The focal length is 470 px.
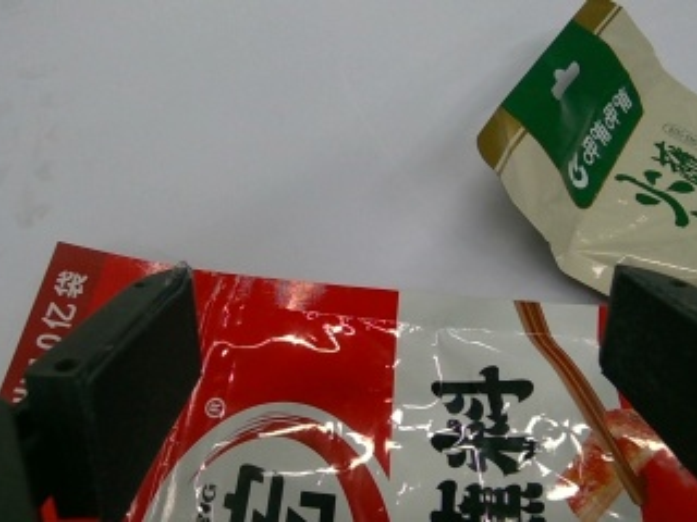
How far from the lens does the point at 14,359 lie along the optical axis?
119mm

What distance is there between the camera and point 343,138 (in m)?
0.199

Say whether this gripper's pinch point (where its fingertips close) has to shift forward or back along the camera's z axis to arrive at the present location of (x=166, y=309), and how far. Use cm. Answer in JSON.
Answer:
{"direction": "back", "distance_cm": 3.4}

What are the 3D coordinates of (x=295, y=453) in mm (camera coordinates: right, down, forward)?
(-14, 51, 124)

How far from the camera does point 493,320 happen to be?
0.140 metres

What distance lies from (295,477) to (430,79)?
0.178 m

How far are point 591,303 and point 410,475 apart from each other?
8.3 centimetres

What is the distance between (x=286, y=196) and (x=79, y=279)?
7.7cm

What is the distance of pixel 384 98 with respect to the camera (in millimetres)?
212

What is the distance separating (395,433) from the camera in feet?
0.415

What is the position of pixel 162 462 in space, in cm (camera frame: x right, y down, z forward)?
(-4.8, 5.2, 12.2)

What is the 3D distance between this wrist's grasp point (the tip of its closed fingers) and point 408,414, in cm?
3.8

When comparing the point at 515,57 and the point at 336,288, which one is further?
the point at 515,57

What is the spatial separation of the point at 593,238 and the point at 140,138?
183mm

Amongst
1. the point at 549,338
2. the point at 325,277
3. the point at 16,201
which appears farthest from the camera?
the point at 16,201

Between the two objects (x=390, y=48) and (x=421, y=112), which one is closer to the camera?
(x=421, y=112)

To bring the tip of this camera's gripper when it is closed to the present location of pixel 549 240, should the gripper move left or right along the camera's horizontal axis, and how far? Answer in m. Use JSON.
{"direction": "right", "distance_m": 0.053}

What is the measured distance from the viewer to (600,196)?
0.170 meters

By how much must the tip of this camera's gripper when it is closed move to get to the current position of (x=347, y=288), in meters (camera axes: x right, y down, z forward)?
(-0.010, 0.001, 0.032)

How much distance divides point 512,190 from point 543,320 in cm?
4.0

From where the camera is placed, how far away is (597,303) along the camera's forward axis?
0.506ft

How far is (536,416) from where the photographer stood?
122mm

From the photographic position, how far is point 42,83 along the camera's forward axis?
0.225 m

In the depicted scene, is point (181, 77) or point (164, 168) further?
point (181, 77)

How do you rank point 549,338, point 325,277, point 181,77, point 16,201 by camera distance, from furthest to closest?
1. point 181,77
2. point 16,201
3. point 325,277
4. point 549,338

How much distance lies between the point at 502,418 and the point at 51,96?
23.5 centimetres

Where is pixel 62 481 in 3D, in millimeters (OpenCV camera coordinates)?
(-38, 29, 62)
